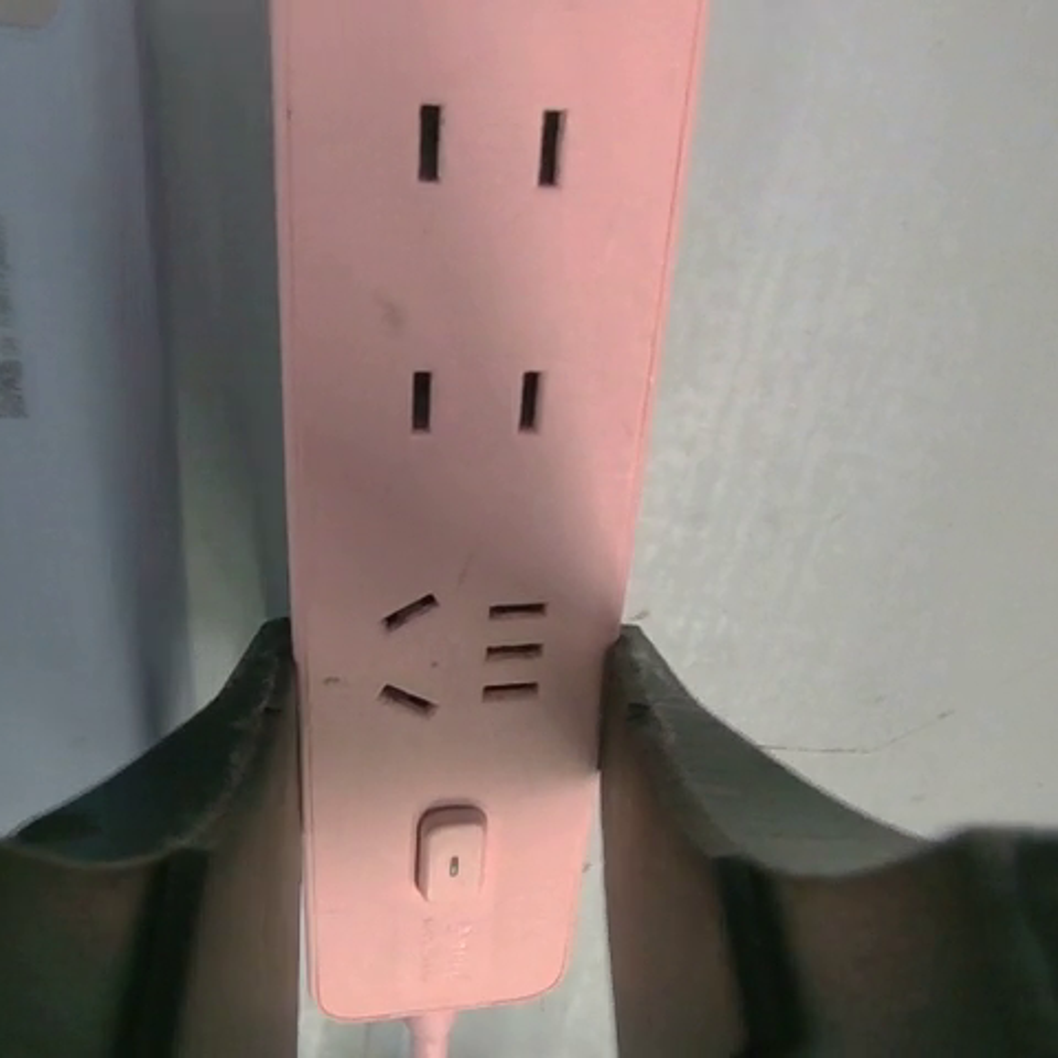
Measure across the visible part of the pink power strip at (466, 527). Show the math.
Actual size ~ 4.2 cm
Edges: (289, 527), (633, 527)
Size in the image = 633 - 289 = 344 px
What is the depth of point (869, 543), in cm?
15.9
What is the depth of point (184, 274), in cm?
12.5
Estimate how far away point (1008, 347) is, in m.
0.146
